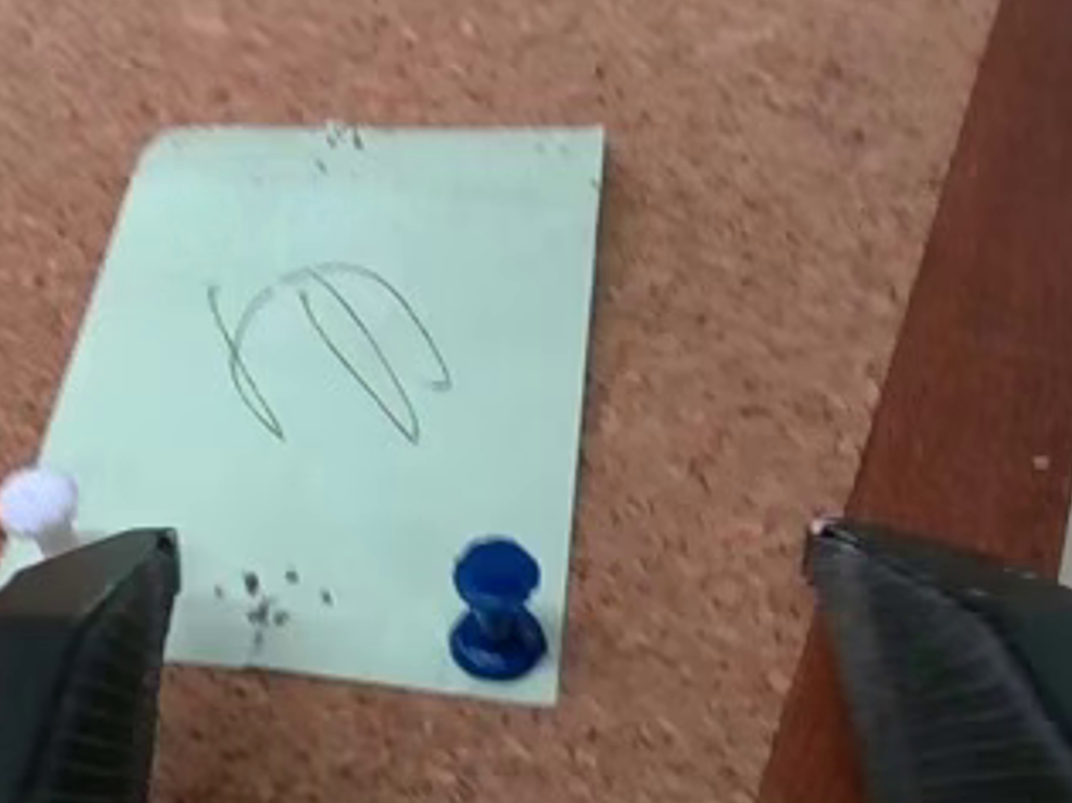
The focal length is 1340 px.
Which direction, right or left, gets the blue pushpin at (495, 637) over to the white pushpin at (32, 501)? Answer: left
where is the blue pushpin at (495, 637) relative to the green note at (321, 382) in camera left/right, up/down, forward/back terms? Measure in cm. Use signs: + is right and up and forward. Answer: [+1.5, -2.2, -2.2]
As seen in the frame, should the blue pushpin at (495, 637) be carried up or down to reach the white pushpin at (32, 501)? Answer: up
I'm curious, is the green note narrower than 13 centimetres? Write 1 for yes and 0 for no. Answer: 1
